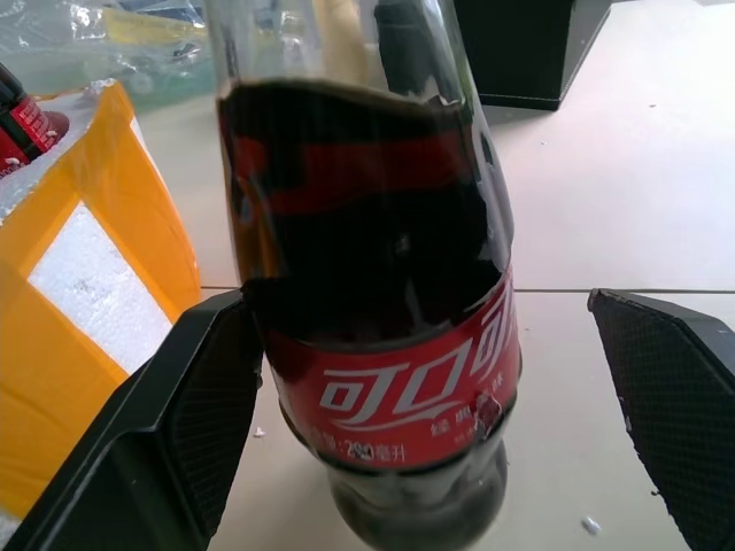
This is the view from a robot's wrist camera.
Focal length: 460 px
(1) How far from the camera would you say the spot at (439, 364) is, in mm? A rough figure will do. Reply in plain English.
Solution: The spot at (439, 364) sits 75 mm from the camera.
(2) How far from the camera would you say the spot at (156, 436) is, in mm? A rough figure will do. Reply in plain English.
Solution: The spot at (156, 436) sits 56 mm from the camera.
(3) How far from the camera would you say the spot at (122, 46) is, in mm? A rough figure will do. Reply in plain English.
Solution: The spot at (122, 46) sits 380 mm from the camera.
(4) How far from the camera would you say the spot at (49, 429) is, in mm? A rough figure will do. Reply in plain English.
Solution: The spot at (49, 429) sits 120 mm from the camera.
(5) How far from the camera would you say the spot at (593, 38) is, in mm? A rough figure will do. Reply in plain English.
Solution: The spot at (593, 38) sits 326 mm from the camera.
(6) How far from the camera would you say the spot at (77, 375) is, in mm? A rough figure will do. Reply in plain English.
Solution: The spot at (77, 375) sits 131 mm from the camera.
